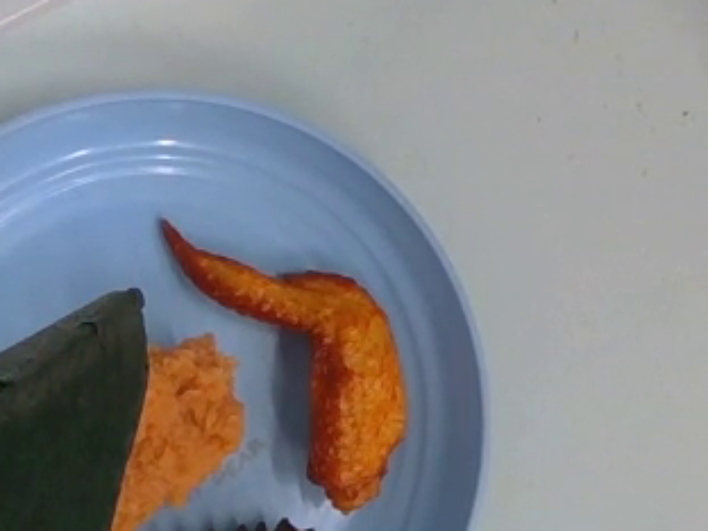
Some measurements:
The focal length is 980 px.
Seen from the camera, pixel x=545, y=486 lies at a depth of 0.361 metres.
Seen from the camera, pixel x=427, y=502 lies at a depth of 0.326 metres.
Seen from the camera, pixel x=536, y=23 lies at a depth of 0.383 metres.
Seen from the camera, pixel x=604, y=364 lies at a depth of 0.376 metres.
